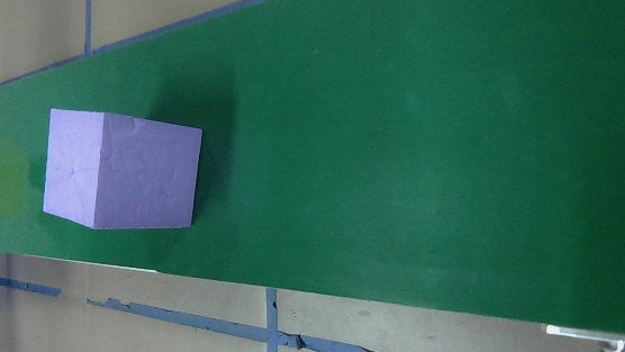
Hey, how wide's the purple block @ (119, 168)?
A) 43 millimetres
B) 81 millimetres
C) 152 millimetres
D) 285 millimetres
B
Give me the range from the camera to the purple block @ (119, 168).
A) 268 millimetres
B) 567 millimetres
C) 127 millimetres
A
